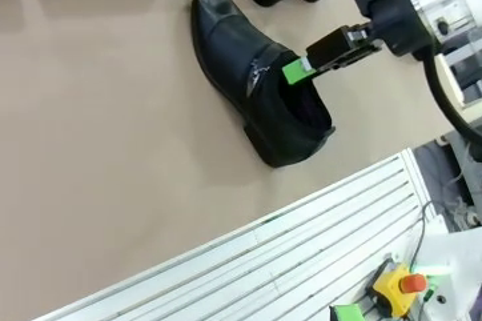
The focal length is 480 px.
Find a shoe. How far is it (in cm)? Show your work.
Position in the image: (285, 117)
Endpoints: (221, 94), (287, 49)
Span in pixels = sqrt((287 - 221)^2 + (94 - 49)^2) = 80 px
Real span ≈ 10.3 cm
Distance from the camera = focal length * real span / span in pixels = 480 * 10.3 / 80 = 61.8 cm
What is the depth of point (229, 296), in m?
0.72
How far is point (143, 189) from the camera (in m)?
0.54
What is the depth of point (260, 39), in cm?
59.0
